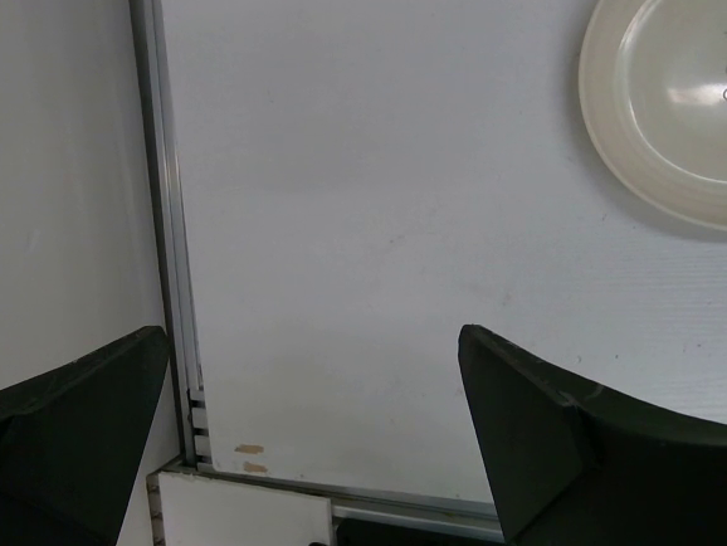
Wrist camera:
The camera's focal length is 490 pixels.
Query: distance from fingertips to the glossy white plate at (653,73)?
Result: That's about 29.8 centimeters.
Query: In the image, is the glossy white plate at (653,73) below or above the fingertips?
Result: The glossy white plate at (653,73) appears above the fingertips in the image.
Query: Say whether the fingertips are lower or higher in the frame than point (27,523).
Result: The fingertips are higher in the frame.
